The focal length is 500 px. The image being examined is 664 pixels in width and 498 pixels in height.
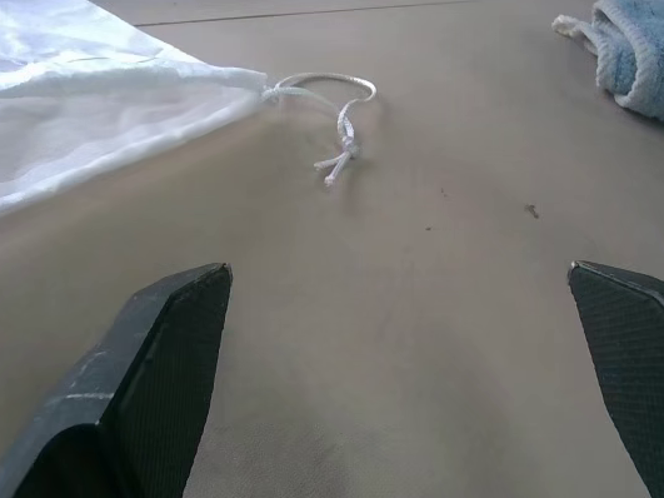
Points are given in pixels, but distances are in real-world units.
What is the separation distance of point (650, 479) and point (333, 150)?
164mm

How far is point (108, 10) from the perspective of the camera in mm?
253

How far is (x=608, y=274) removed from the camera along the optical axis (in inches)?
3.41

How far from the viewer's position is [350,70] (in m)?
0.26

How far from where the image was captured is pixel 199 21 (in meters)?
0.27

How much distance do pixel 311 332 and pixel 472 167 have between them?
0.12m

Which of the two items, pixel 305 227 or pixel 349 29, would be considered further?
pixel 349 29

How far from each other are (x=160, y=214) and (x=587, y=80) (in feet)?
0.93

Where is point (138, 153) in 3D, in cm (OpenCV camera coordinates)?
(-6.9, -3.4, 17.7)

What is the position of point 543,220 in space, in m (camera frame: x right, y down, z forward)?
(0.086, -0.011, 0.197)

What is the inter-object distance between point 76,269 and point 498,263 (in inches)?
5.41

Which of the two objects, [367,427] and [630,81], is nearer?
[367,427]

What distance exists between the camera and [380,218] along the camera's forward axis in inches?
7.29

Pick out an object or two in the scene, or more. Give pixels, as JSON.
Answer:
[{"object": "bag", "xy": [54, 118]}]

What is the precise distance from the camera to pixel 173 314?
0.07m

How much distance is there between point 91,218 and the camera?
0.523 feet

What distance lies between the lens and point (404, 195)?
19.6 cm

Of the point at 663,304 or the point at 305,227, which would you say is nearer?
the point at 663,304
